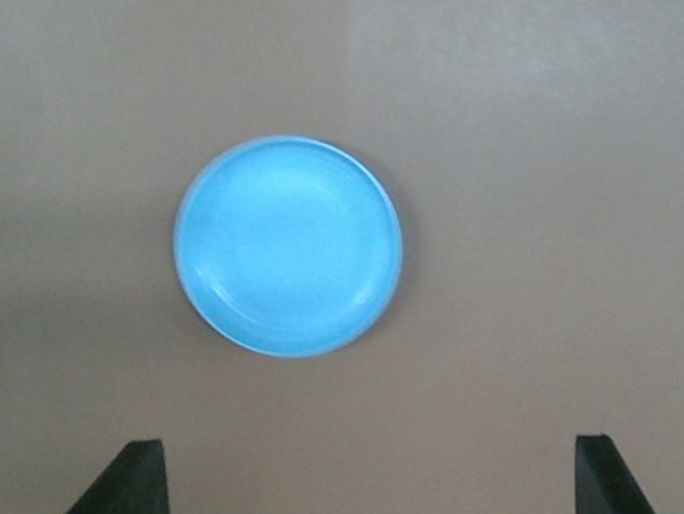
The distance separating the surface at x=209, y=155 and the surface at x=182, y=446 is roughly 28 cm.
The distance separating the surface at x=677, y=353 and the surface at x=105, y=342 is roughly 54 cm.
The distance separating the surface at x=604, y=390 and the surface at x=103, y=88 is roughly 54 cm.
The surface at x=182, y=446 has a depth from the camera of 70 cm.
The z-distance from the camera to the surface at x=103, y=88 is 63 cm.
From where the picture was taken, the surface at x=604, y=390 is about 66 cm away.
